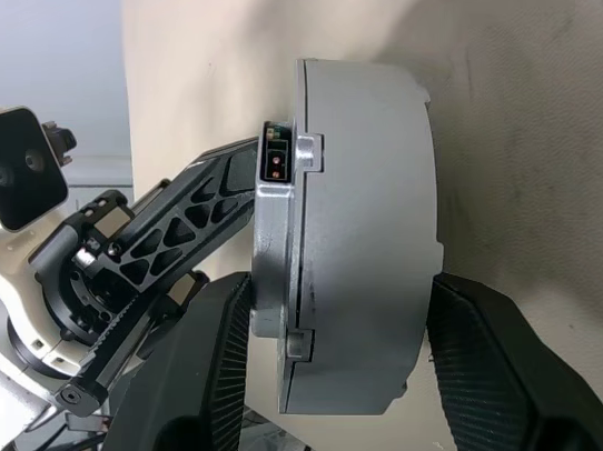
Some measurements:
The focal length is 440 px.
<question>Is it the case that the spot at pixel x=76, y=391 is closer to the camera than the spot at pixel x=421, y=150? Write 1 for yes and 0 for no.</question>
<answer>0</answer>
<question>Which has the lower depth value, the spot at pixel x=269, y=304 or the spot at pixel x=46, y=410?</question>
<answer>spot at pixel x=269, y=304</answer>
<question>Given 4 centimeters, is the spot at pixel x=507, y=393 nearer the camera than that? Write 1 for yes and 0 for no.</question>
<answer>0</answer>
